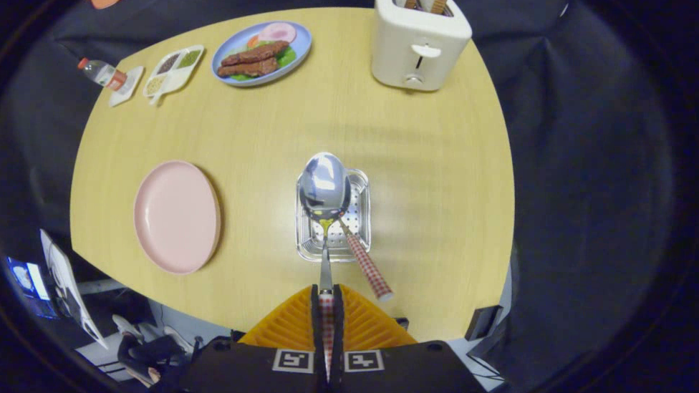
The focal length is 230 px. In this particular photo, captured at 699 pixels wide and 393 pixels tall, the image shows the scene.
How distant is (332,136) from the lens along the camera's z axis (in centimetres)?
34.6

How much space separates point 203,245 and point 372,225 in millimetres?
279

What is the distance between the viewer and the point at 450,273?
1.069 ft

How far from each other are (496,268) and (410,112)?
1.126 ft

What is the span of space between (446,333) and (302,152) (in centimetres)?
44.0

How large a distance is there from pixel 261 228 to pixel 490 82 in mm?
549

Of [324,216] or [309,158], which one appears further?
[309,158]

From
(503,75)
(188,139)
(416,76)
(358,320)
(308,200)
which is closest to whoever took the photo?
(358,320)

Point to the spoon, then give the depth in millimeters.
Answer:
(324,187), 170 millimeters

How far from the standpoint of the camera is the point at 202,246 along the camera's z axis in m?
0.318

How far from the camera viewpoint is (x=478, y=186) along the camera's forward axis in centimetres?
33.9

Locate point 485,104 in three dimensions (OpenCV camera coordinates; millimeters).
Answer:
(266, -200, 353)

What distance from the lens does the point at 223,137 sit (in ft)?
1.133

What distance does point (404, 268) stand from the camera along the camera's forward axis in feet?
1.073

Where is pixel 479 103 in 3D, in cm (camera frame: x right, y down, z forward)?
(25.1, -19.9, 35.3)

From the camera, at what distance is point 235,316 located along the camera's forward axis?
0.315 meters

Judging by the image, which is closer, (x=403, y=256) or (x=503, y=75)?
(x=403, y=256)

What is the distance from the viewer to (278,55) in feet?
1.120
